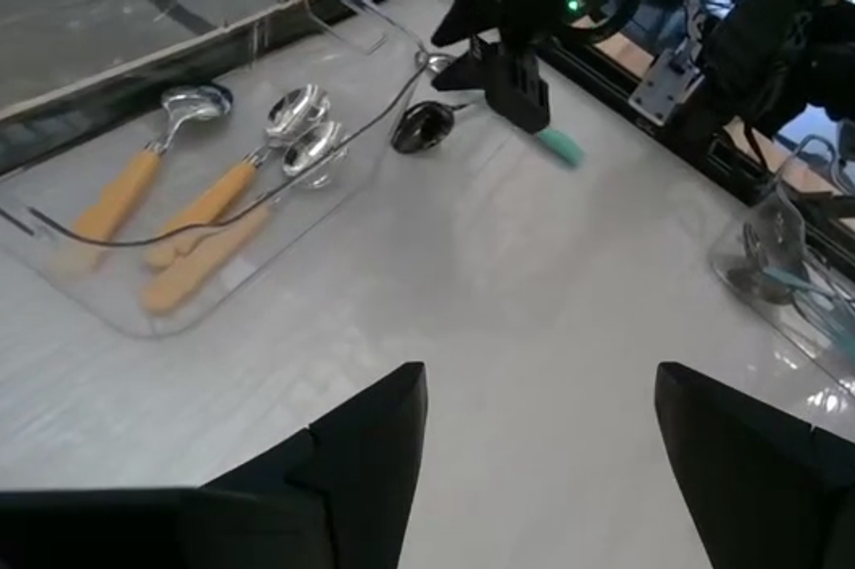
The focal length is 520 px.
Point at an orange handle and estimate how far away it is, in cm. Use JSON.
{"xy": [175, 284], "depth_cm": 32.5}
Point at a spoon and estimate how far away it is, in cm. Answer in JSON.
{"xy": [300, 110], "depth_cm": 41.1}
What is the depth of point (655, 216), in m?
0.55
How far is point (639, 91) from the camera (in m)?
0.63
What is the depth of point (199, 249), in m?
0.34
